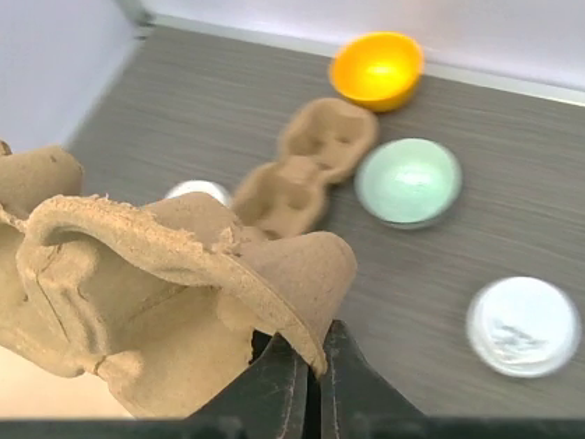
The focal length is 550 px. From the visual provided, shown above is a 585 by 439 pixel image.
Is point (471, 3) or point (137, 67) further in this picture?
point (137, 67)

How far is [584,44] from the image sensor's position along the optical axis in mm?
626

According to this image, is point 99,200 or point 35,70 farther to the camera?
point 35,70

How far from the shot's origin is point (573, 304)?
0.541 meters

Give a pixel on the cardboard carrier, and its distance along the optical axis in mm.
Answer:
(115, 278), 159 mm

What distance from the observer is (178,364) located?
7.09 inches

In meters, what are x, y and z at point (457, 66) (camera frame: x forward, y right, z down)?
(0.738, 0.221, -0.204)

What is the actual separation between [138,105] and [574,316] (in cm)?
68.4

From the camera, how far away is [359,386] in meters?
0.092

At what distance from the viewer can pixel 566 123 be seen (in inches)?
25.44

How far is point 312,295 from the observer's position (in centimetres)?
11.8

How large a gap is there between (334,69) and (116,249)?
0.628m

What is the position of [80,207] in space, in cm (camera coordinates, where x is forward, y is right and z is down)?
(12.5, -4.7, -0.2)

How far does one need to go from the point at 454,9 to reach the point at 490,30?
0.051m

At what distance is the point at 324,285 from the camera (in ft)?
0.412

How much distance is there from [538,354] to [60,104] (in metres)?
0.824

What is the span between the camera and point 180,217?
12.6cm

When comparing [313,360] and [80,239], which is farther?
[80,239]
